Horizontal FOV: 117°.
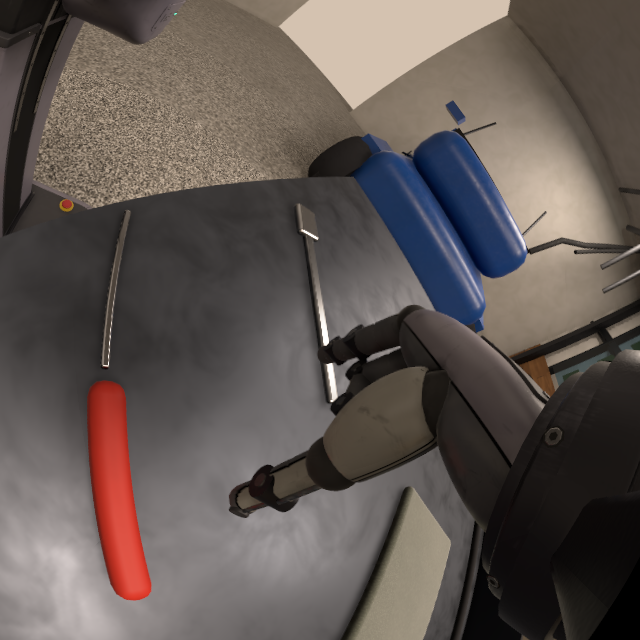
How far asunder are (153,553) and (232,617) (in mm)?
77

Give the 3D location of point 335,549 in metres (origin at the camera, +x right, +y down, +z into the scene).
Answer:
(0.014, 0.211, 0.235)

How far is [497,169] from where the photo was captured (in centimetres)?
461.5

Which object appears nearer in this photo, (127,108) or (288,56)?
(127,108)

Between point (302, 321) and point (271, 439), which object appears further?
point (302, 321)

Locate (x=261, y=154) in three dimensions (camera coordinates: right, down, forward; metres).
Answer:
(-0.438, -1.239, 2.100)

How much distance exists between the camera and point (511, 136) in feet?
13.850

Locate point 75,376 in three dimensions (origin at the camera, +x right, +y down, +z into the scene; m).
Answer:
(-0.147, 0.034, 0.147)

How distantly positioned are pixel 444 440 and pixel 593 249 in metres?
5.717

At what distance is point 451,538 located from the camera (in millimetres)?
393

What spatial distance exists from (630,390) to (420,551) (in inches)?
15.41

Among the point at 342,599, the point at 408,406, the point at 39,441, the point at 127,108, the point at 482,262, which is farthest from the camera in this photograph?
the point at 482,262

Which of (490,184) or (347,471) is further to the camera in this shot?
(490,184)

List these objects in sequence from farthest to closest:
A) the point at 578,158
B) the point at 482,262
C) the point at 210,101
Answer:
the point at 578,158, the point at 482,262, the point at 210,101

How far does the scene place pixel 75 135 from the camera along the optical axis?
3.159 ft

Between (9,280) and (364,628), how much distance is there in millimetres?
399

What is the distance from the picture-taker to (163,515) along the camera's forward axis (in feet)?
0.499

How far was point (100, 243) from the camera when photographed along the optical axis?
0.188 metres

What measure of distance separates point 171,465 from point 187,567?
0.071m

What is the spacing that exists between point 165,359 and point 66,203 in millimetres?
876

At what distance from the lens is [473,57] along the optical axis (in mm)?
3805

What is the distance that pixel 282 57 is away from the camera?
3937 millimetres

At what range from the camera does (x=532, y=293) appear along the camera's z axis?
5.216m
